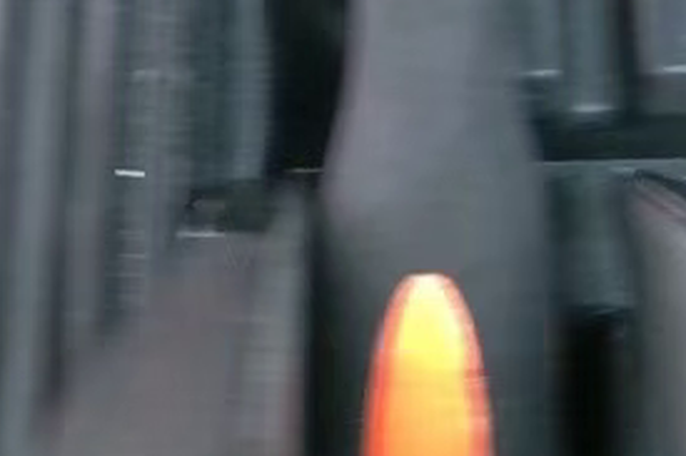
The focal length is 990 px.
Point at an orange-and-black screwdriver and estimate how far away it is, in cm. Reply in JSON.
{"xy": [437, 387], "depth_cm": 7.9}
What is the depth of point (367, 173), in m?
0.084
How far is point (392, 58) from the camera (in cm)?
8.6
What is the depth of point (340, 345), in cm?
8.1
